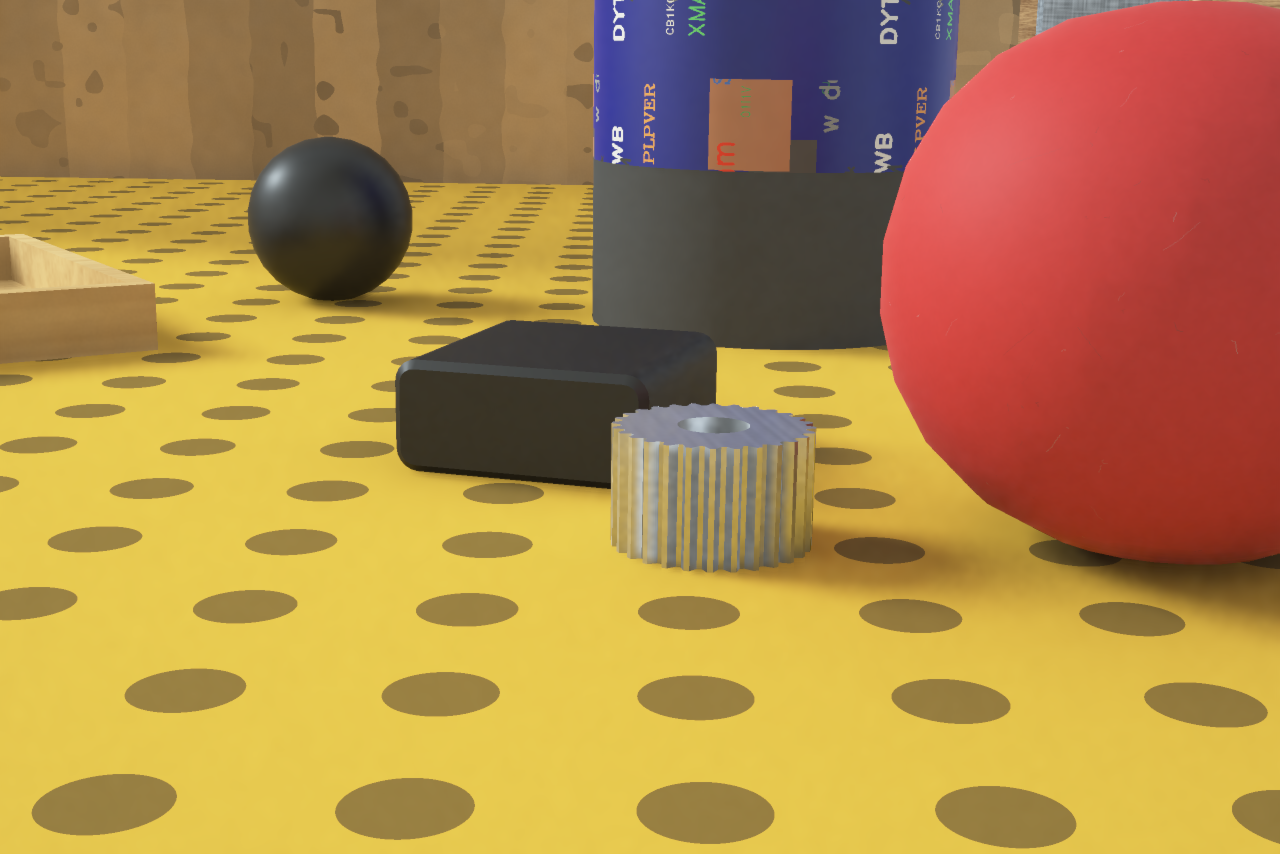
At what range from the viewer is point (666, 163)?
376mm

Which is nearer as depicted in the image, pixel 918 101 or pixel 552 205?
pixel 918 101

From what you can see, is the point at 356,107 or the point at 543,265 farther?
the point at 356,107

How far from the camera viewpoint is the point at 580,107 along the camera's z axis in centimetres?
81.5

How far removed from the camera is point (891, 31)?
367 millimetres

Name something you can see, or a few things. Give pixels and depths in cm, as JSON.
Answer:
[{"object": "ball", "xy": [330, 218], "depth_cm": 41.5}, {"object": "plug", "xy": [542, 397], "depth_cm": 25.4}]

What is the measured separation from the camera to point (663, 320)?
1.261ft

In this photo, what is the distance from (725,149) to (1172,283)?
0.193 m

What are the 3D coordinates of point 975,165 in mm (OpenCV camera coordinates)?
(41, -32, 202)

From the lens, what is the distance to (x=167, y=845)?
5.52 inches

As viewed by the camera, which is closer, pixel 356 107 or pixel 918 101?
pixel 918 101

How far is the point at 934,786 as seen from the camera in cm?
15.4

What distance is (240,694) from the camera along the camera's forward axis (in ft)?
0.568

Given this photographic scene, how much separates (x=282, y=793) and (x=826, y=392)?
19.8cm

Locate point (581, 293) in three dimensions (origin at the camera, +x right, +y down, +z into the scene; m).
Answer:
(-0.016, -0.037, 0.459)

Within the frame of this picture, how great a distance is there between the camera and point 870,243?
376 mm

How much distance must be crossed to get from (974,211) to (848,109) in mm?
172

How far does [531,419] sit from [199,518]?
0.052 meters
